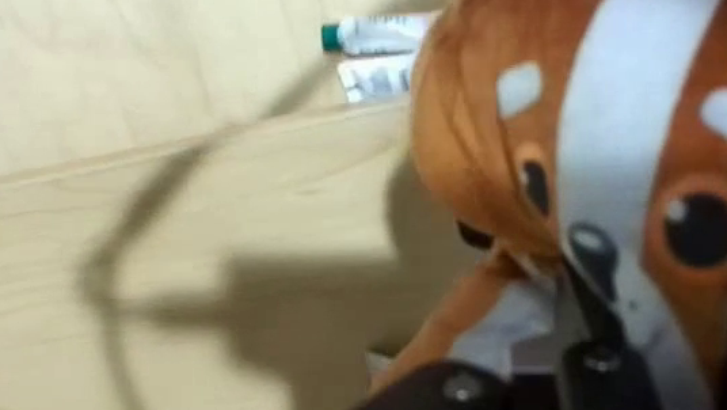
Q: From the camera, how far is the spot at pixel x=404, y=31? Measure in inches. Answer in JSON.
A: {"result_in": 17.3}
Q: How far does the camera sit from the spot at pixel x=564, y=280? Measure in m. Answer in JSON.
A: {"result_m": 0.148}
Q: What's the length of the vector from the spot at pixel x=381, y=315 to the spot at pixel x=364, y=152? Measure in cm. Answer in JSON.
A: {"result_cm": 6.9}
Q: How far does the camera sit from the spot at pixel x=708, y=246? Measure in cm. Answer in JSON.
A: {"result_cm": 13.6}
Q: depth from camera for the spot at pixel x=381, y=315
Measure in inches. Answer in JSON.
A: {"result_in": 16.2}
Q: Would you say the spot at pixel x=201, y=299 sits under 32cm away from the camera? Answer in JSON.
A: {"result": false}
